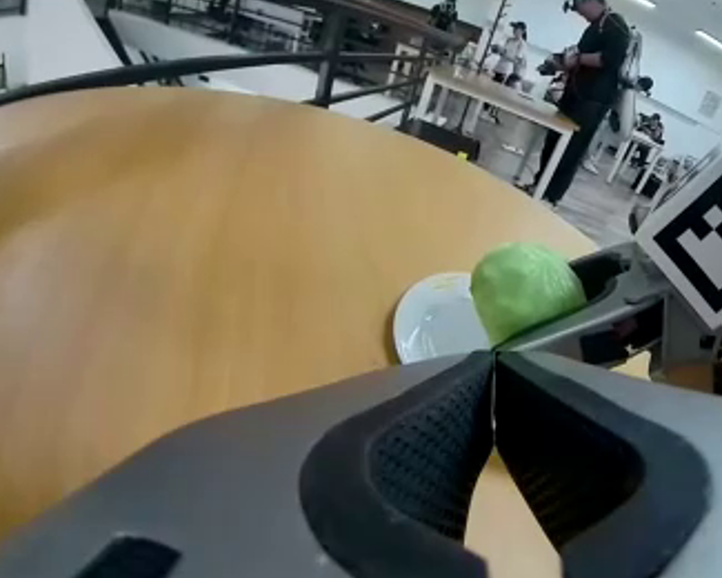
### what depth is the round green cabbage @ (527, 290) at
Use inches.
7.5 in

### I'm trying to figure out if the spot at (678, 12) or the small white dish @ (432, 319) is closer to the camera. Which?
The small white dish @ (432, 319)

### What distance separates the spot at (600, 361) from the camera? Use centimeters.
15.8 cm

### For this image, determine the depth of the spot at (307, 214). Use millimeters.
365 mm

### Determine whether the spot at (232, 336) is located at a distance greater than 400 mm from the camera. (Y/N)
N

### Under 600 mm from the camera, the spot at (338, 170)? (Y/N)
Y

